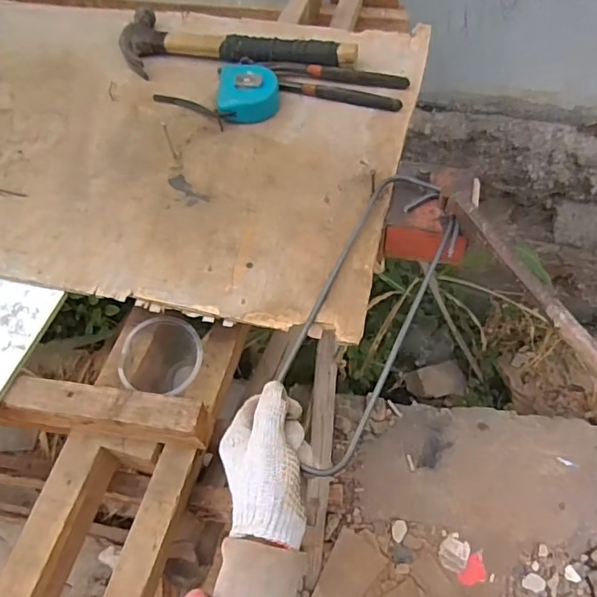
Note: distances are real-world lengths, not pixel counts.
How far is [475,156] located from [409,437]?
34.19 inches

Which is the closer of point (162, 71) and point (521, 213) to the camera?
point (162, 71)

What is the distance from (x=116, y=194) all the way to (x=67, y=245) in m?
0.09

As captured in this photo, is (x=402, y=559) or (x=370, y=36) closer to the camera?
(x=370, y=36)

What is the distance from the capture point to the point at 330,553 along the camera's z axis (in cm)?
131.9

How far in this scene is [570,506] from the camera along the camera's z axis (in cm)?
132.9

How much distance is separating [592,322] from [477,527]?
45.44 inches

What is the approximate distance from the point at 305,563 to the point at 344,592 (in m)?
0.12

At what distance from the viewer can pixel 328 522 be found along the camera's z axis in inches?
52.79

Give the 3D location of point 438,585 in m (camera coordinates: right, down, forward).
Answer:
(0.351, 0.717, 1.271)

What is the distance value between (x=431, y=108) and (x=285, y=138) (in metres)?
1.03

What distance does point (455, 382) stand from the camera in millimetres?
1994

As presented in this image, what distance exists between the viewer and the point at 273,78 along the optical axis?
0.68 meters

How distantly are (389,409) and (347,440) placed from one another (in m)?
0.15

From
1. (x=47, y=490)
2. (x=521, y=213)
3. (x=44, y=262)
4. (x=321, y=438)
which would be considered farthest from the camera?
(x=521, y=213)

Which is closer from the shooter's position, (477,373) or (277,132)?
(277,132)

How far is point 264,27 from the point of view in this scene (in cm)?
79.5

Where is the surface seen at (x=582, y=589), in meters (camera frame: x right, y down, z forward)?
(0.696, 0.711, 1.227)

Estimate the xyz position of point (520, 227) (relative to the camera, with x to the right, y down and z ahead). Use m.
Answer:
(0.765, -0.244, 1.757)

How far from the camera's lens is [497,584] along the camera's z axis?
1.26m

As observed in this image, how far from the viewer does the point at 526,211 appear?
1700 millimetres

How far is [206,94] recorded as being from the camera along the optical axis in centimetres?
71.8

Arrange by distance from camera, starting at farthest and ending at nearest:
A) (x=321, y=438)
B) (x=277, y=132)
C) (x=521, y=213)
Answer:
(x=521, y=213)
(x=321, y=438)
(x=277, y=132)
